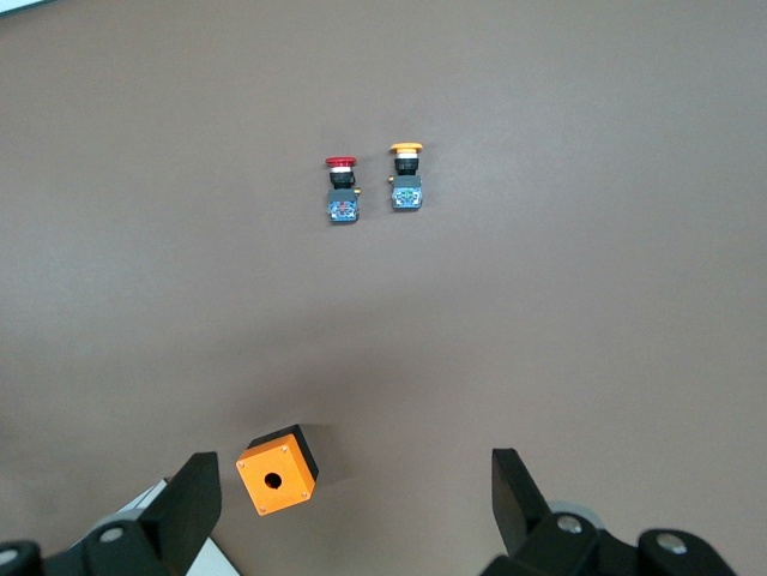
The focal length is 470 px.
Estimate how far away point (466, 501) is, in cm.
63.2
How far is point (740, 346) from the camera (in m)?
0.587
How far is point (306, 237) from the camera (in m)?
0.596
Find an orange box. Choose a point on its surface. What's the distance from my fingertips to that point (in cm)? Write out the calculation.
Where the fingertips would meet: at (355, 459), depth ≈ 16.4 cm
Orange box: at (278, 471), depth ≈ 57.2 cm
Forward = object depth − fingertip depth = 57.2 − 16.4 = 40.8 cm
Right of the fingertips ≈ -12.3 cm
Down from the fingertips ≈ 16.4 cm
Total distance = √(forward² + right² + down²) = √(40.8² + (-12.3)² + 16.4²) = 45.7 cm
